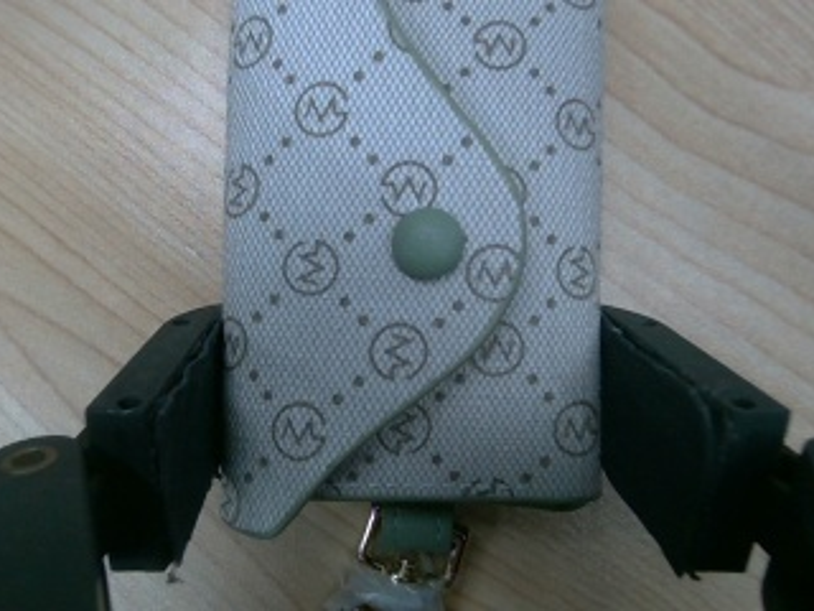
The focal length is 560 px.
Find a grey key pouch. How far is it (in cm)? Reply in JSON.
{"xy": [413, 255], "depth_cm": 6.8}
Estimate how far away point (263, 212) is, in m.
0.073
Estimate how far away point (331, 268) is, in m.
0.071
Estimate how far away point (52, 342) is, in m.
0.110
